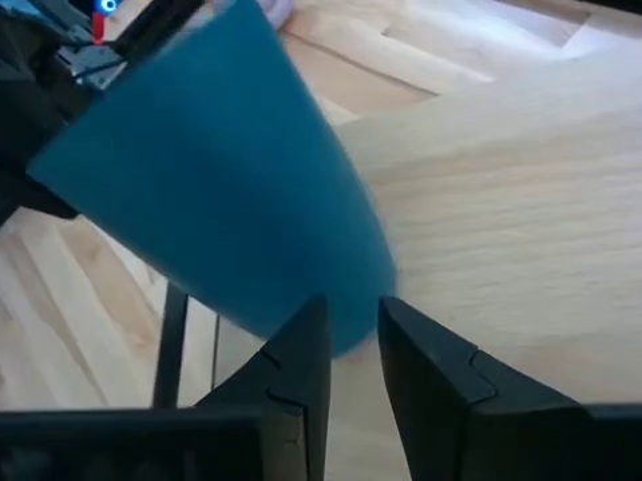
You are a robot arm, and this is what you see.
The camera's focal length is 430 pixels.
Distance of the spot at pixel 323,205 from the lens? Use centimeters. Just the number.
11.6

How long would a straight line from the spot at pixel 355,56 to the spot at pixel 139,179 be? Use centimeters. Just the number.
39.2

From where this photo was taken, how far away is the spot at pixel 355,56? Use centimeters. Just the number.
44.2

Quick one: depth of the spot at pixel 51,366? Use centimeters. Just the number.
43.9

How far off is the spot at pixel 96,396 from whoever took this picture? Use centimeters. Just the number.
40.1

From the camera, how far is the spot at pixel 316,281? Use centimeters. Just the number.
12.3

